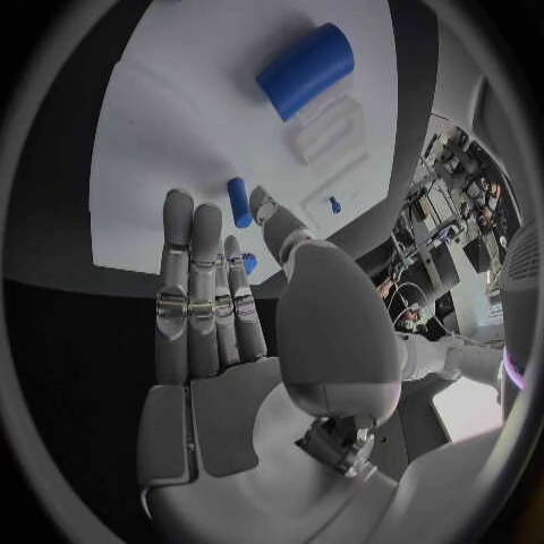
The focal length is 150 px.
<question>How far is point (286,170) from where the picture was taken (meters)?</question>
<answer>0.153 m.</answer>
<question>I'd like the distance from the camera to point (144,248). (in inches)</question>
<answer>6.5 in.</answer>
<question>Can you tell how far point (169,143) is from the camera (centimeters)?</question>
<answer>8.8 cm.</answer>
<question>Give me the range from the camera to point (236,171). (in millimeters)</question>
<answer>136 mm.</answer>
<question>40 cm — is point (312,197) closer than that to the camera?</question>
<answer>Yes.</answer>
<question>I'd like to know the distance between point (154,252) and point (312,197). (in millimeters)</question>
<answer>229 mm.</answer>
